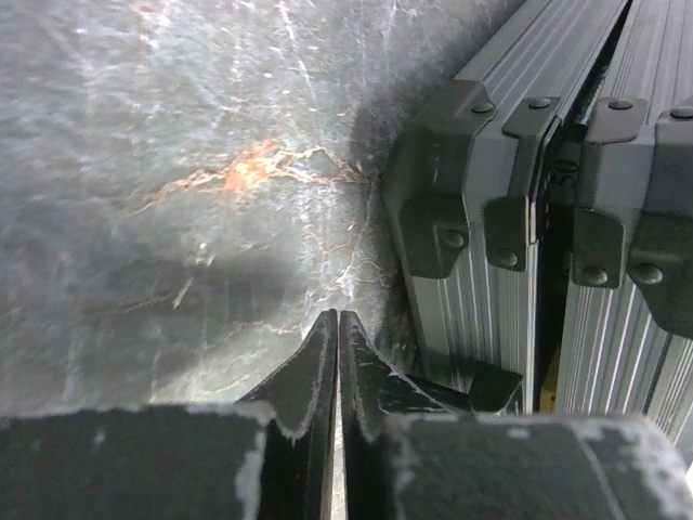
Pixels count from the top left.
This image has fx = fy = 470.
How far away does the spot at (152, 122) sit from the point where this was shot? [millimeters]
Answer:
approximately 103 millimeters
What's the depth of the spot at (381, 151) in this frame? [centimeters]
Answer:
approximately 17.6 centimeters
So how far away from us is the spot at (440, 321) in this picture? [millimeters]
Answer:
approximately 173 millimeters
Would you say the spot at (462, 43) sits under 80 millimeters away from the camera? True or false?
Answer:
false
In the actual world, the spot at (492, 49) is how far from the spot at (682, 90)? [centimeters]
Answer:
approximately 7.0 centimeters
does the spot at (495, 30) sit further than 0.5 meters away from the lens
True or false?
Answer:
false
